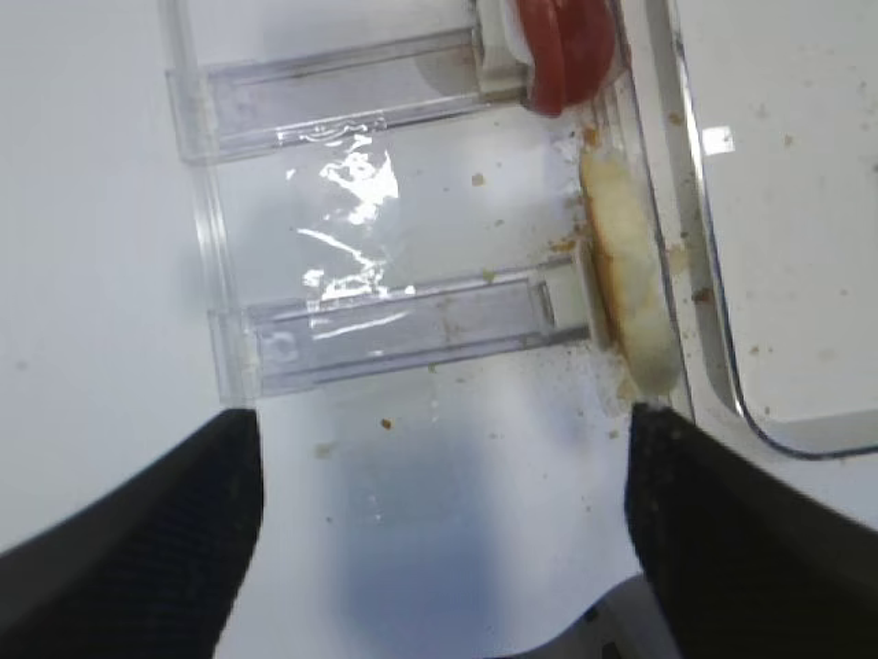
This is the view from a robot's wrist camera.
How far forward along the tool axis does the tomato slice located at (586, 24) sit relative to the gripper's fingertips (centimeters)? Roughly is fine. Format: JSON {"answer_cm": 14}
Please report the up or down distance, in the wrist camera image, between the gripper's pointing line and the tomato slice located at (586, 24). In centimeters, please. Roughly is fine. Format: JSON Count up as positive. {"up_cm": 7}
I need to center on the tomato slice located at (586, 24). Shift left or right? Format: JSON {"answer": "right"}
